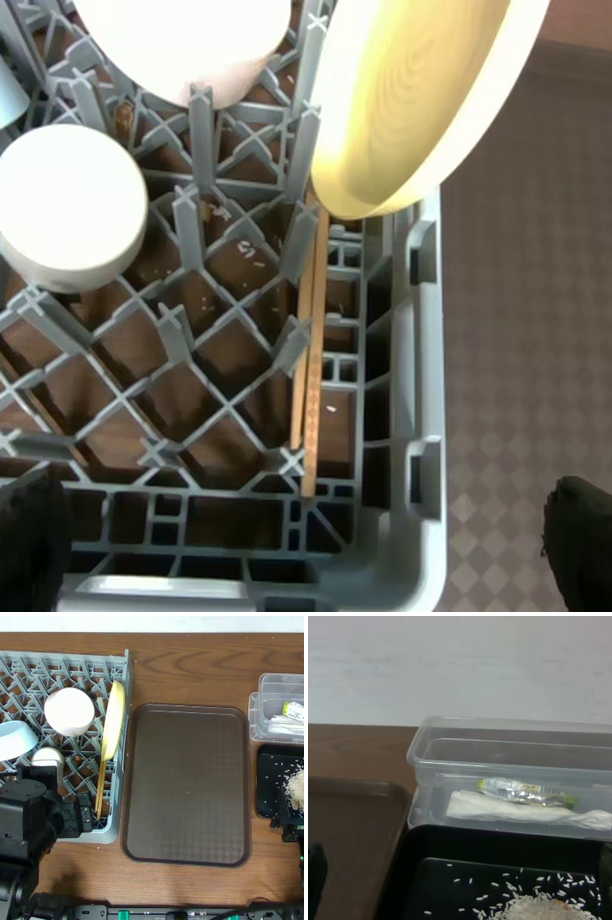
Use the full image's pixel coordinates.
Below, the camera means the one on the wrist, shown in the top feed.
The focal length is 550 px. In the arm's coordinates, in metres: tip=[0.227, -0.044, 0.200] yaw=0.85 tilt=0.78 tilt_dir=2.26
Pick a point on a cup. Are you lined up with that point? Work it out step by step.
Cup: at (67, 202)
Spot straight below the gripper: (243, 490)
Error right in the picture ≈ -0.077 m
Error up in the picture ≈ 0.106 m
Picture right, in the arm's axes = (cos(yaw), sin(yaw)) = (cos(0.85), sin(0.85)) = (0.660, 0.751)
Picture up, in the arm's axes = (-sin(yaw), cos(yaw)) = (-0.751, 0.660)
Move = error right × picture right + error up × picture up = -0.077 × (0.660, 0.751) + 0.106 × (-0.751, 0.660) = (-0.130, 0.012) m
New position = tip + move = (0.227, -0.044) + (-0.130, 0.012) = (0.097, -0.032) m
Length of the move = √((-0.130)² + 0.012²) = 0.131 m
Lined up (within 0.02 m)? 0.131 ≥ 0.02, so no
